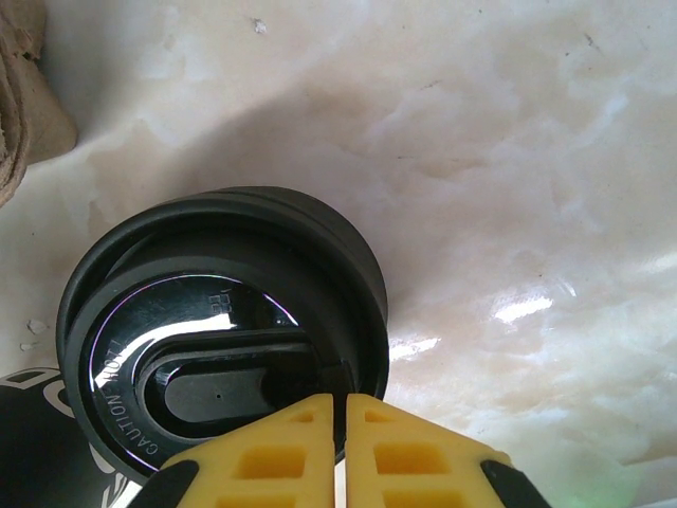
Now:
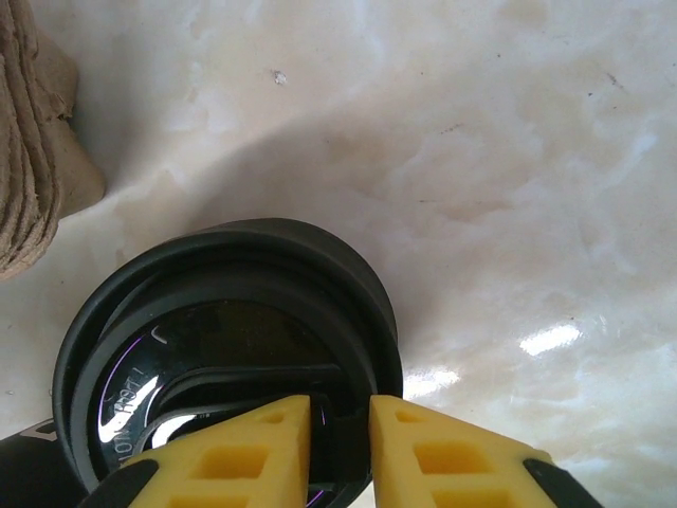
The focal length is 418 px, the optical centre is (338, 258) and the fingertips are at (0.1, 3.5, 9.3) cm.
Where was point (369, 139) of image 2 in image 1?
[349, 92]
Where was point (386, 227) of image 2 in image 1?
[364, 182]
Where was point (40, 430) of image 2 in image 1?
[12, 379]
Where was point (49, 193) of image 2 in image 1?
[16, 130]
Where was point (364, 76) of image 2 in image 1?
[345, 27]
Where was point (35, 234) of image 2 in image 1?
[2, 174]
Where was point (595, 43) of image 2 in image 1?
[574, 3]
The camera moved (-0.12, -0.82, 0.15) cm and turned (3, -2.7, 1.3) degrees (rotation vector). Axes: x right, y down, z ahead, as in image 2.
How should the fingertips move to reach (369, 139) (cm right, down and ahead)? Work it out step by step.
Match in image 1: (349, 92)
Lens distortion: small
With the camera's turn undone = (349, 92) rotated by (-3, 2.7, -1.3) degrees = (365, 116)
Shift in y = 116 - 139 = -23 px
Pixels from centre = 116 - 258 = -142 px
Depth = (focal length * move down - pixels from centre * move ahead) / shift = (418 * (-0.82) - (-142) * 0.15) / (-23) = (-342.76 - (-21.3)) / (-23) = -321.46 / (-23) = 14.0 cm
Right of the camera = (x - centre x) * depth / focal length = (369 - 338) * 14.0 / 418 = 1.0 cm
Down from the camera = (y - centre y) * depth / focal length = (139 - 258) * 14.0 / 418 = -4.0 cm
From the fingertips = (right, down, depth) - fingertips = (1.0, -4.0, 14.0) - (0.1, 3.5, 9.3) = (0.9, -7.5, 4.7) cm
Between the fingers? no
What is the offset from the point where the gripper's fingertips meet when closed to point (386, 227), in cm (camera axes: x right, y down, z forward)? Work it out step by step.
Match in image 1: (364, 182)
Lens distortion: small
With the camera's turn undone = (364, 182) rotated by (-3, 2.7, -1.3) degrees = (382, 203)
Shift in y = 203 - 227 = -24 px
Pixels from centre = 203 - 258 = -55 px
Depth = (focal length * move down - pixels from centre * move ahead) / shift = (418 * (-0.82) - (-55) * 0.15) / (-24) = (-342.76 - (-8.25)) / (-24) = -334.51 / (-24) = 13.9 cm
Right of the camera = (x - centre x) * depth / focal length = (386 - 338) * 13.9 / 418 = 1.6 cm
Down from the camera = (y - centre y) * depth / focal length = (227 - 258) * 13.9 / 418 = -1.0 cm
From the fingertips = (right, down, depth) - fingertips = (1.6, -1.0, 13.9) - (0.1, 3.5, 9.3) = (1.5, -4.5, 4.6) cm
Between the fingers? no
